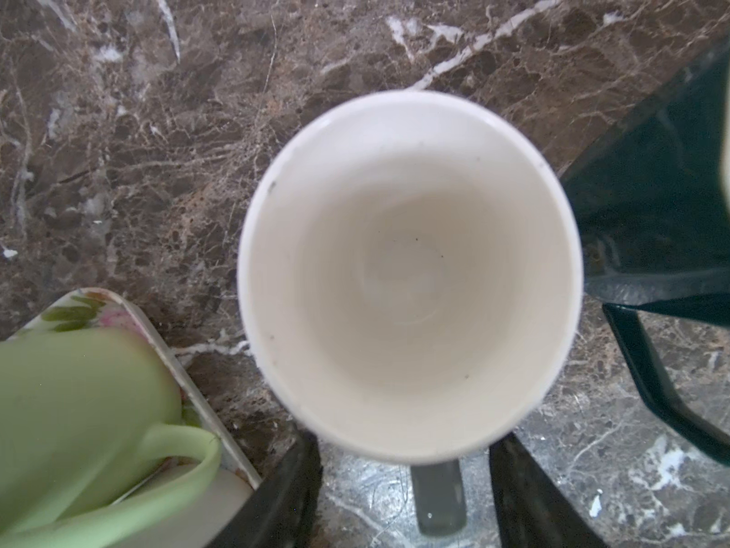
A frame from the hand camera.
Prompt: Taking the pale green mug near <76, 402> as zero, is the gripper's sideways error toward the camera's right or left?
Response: right

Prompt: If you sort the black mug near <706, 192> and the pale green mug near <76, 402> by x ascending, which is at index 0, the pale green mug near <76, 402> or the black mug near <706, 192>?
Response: the pale green mug

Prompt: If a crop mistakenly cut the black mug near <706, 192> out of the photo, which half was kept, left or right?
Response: left

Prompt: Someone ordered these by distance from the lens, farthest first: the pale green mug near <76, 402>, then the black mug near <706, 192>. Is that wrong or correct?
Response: correct

